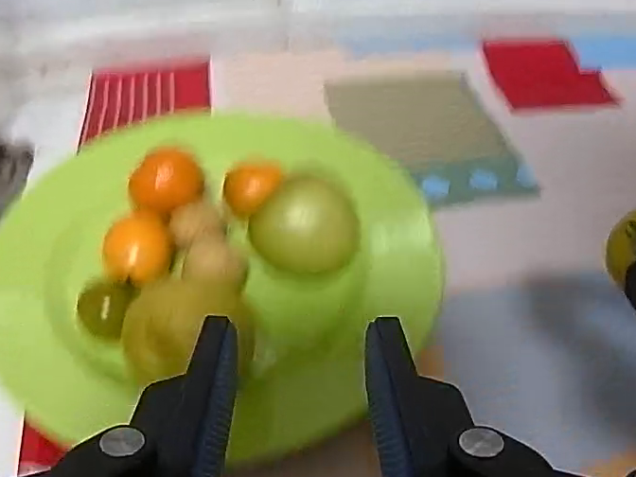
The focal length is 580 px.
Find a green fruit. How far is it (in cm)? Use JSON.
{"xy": [305, 228], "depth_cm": 24.4}
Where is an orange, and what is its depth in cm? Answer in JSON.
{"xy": [136, 245], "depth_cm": 24.9}
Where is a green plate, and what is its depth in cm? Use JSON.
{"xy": [73, 386], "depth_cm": 20.9}
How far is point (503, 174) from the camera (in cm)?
33.5
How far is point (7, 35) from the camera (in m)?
0.393
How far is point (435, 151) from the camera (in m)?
0.352
